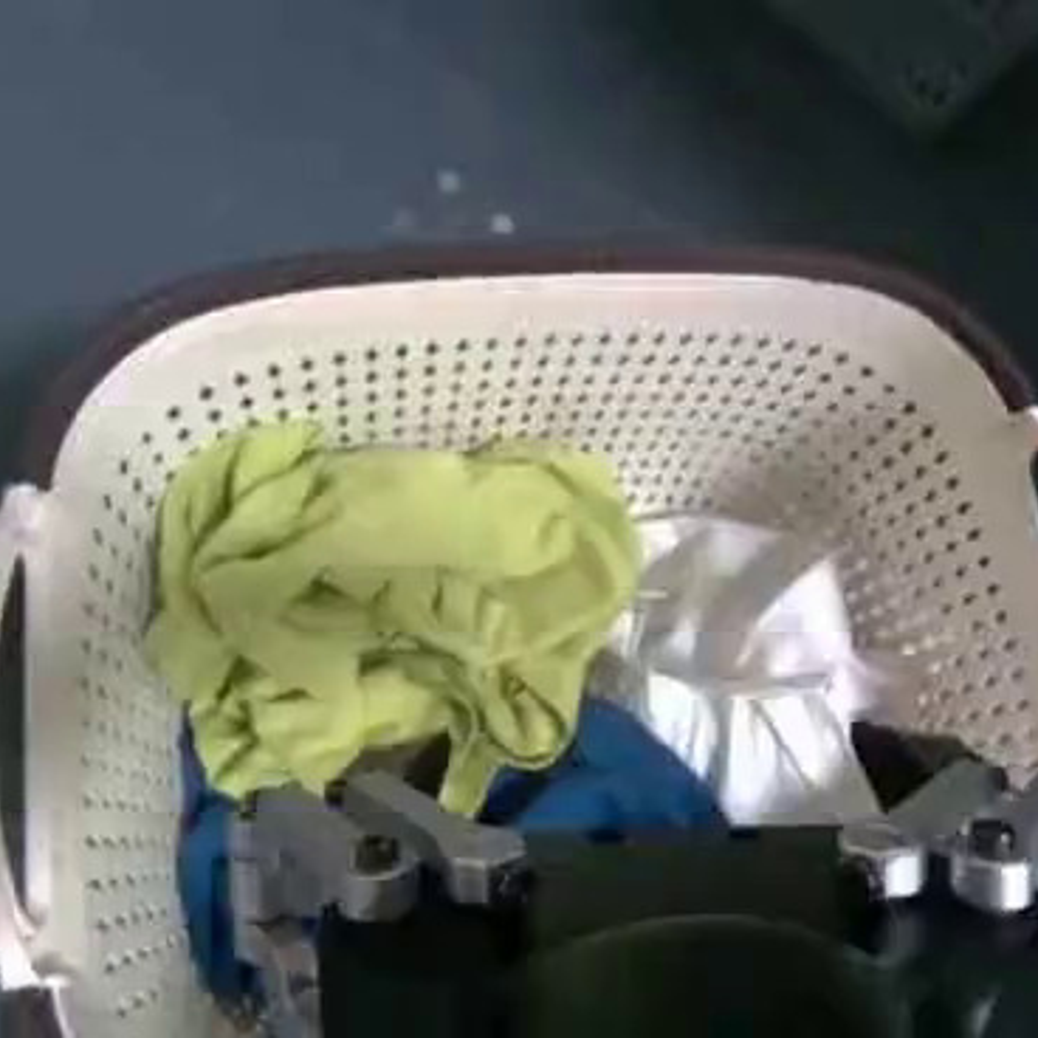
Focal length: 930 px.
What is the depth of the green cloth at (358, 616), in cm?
41.5
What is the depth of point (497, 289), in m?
0.36
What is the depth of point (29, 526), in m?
0.27
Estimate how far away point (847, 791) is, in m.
0.44
